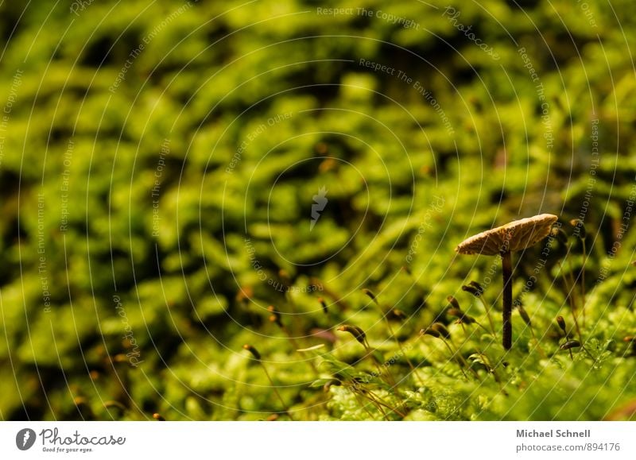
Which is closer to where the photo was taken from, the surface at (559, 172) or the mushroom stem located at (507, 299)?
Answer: mushroom stem located at (507, 299)
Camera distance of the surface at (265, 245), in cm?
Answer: 23.8
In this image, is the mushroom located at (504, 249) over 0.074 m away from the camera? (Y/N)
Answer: Y.
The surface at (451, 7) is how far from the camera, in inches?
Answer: 10.1
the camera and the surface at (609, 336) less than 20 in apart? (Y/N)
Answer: Y.
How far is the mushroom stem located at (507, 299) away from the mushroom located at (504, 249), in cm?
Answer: 1.2
